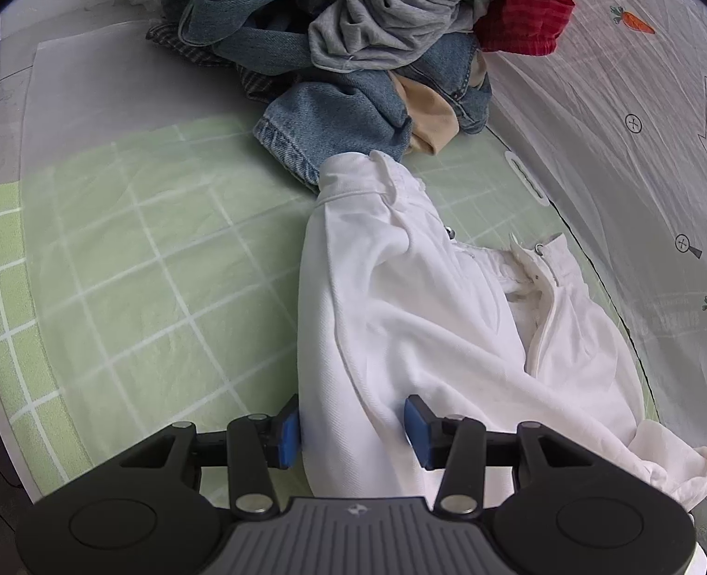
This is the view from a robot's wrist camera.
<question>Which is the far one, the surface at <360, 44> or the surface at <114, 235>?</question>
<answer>The surface at <360, 44></answer>
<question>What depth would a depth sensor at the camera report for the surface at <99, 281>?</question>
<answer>0.144 metres</answer>
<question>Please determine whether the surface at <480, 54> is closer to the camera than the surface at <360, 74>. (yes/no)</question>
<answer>No</answer>
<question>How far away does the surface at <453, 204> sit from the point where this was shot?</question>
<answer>0.313 metres</answer>
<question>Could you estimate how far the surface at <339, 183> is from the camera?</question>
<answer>0.181 metres</answer>
